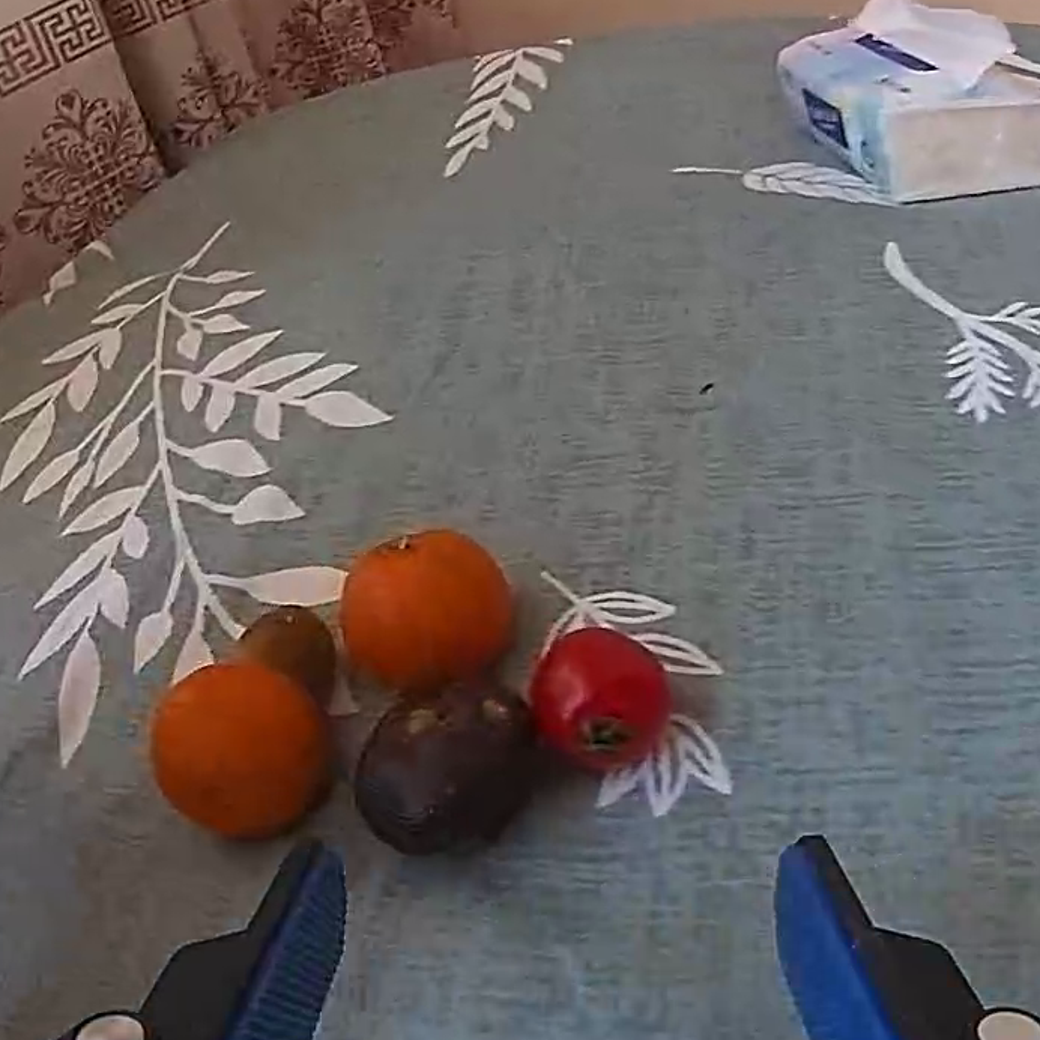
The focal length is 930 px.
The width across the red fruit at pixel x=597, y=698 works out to 1.2 in.
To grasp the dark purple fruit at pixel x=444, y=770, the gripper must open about 1.5 in.
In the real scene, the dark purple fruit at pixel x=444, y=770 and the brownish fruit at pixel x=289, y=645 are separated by 2.5 in, point to point.
